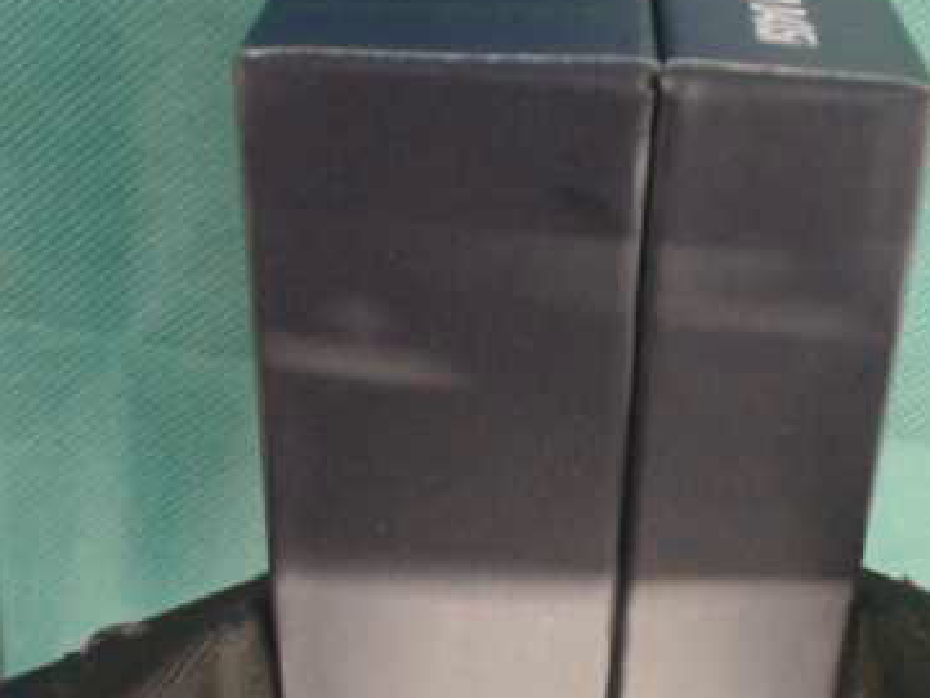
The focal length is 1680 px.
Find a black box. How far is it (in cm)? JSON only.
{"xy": [446, 75], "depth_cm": 10.5}
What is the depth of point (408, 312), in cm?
11.5
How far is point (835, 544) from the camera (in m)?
0.129
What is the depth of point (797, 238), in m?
0.113
